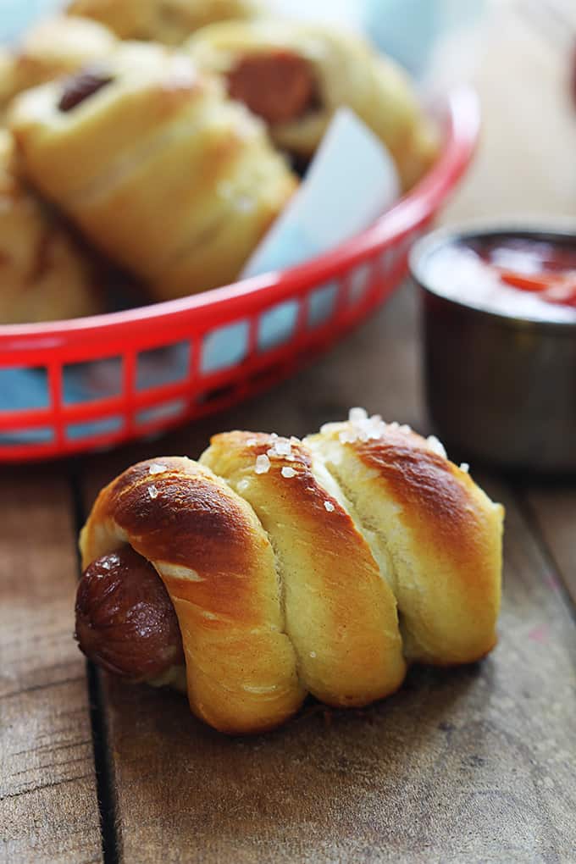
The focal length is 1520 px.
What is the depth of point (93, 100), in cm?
36.8
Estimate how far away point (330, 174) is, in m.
0.390
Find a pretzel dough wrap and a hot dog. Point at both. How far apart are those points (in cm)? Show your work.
Pretzel dough wrap: at (157, 170), depth ≈ 36.1 cm
Hot dog: at (127, 617), depth ≈ 27.0 cm
Offset across the image ≈ 9.5 cm
Depth offset = 36.1 - 27.0 = 9.1 cm
Distance = sqrt(offset across the image^2 + depth offset^2) = sqrt(9.5^2 + 9.1^2) = 13.2 cm
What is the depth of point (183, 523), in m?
0.268
